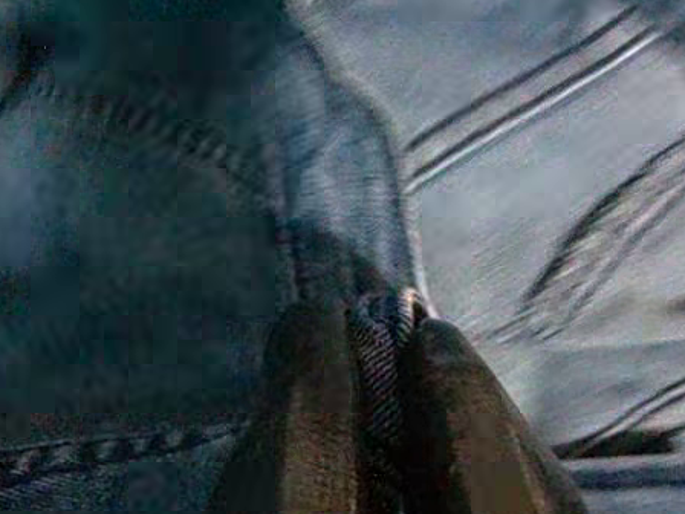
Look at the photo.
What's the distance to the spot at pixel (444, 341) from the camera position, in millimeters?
80mm
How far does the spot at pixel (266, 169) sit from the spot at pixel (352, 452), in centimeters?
7.5cm
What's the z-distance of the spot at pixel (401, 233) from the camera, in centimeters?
11.9cm
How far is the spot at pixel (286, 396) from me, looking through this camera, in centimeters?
6.5cm
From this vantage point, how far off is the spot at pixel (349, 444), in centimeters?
6.1cm
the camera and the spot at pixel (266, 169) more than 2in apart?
yes
